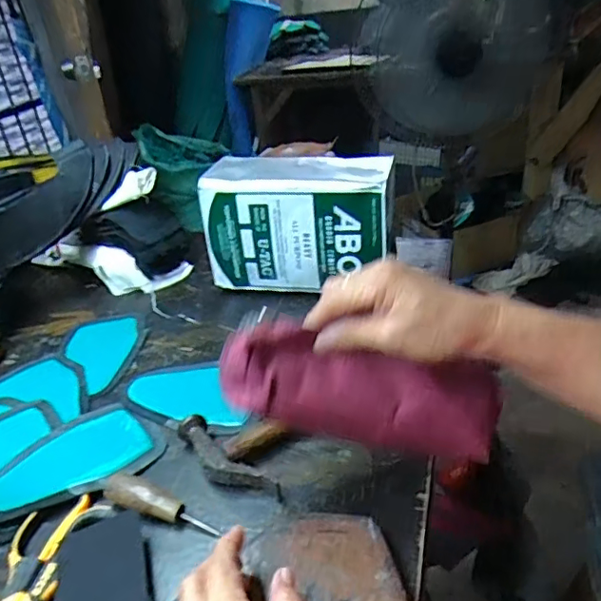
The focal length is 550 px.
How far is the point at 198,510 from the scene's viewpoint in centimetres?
45.2

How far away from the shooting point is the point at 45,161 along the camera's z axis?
2.536 ft

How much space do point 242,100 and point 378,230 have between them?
1.883 m

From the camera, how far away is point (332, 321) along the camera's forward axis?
39.6cm

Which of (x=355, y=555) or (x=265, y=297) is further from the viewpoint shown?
(x=265, y=297)

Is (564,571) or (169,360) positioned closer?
(169,360)

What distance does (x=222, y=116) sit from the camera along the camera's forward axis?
2477mm

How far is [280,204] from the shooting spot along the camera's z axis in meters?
0.646

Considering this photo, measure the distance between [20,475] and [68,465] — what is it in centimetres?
4.1

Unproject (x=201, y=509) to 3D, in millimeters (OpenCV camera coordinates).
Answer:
(-81, 171, 453)

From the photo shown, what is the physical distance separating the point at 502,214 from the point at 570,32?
559 millimetres

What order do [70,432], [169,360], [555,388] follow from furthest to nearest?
[169,360] → [70,432] → [555,388]

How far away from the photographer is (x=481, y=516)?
0.828 m

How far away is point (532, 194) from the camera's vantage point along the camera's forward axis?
1.791m

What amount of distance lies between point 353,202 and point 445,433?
29.4 centimetres

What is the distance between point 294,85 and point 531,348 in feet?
6.281

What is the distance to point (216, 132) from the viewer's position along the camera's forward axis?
8.330 ft

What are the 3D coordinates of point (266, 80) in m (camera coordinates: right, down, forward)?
(-0.132, -0.864, 2.142)

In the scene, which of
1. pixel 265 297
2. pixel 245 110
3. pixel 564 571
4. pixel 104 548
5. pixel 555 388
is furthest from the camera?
pixel 245 110

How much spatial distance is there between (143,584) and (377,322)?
0.810ft

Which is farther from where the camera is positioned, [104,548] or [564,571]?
[564,571]

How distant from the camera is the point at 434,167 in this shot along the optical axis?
2245 mm

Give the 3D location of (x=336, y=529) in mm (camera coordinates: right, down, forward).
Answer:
(26, 165, 400)
